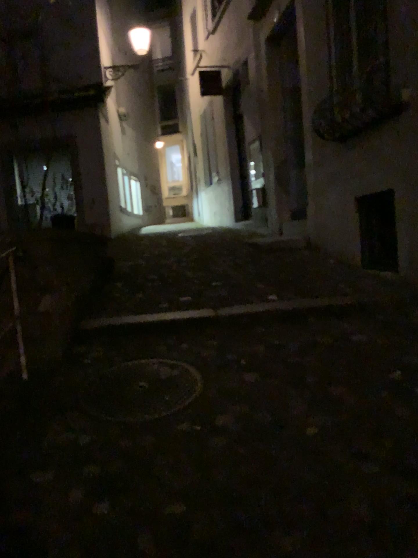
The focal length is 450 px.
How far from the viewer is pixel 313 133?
4801mm

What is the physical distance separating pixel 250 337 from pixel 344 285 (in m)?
1.35

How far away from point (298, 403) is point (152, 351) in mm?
1094

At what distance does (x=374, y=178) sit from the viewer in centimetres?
426

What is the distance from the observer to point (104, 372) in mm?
2787

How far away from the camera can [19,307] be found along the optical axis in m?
2.86

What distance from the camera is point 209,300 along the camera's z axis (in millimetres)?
3910

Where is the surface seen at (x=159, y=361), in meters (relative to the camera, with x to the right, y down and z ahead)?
(-0.31, 0.56, 2.89)

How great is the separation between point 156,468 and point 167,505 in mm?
220

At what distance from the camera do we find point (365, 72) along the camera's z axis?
3799 millimetres

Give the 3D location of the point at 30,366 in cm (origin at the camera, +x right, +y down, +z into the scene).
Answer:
(-109, 57, 278)

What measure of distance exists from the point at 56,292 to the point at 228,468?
168cm

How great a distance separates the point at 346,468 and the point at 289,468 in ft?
0.76

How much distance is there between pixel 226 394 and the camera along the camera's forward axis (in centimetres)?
247

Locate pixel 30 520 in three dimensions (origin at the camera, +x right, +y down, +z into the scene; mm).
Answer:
(-648, 904, 1657)

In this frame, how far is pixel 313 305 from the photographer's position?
3.65 metres

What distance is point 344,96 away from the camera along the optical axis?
3922 millimetres
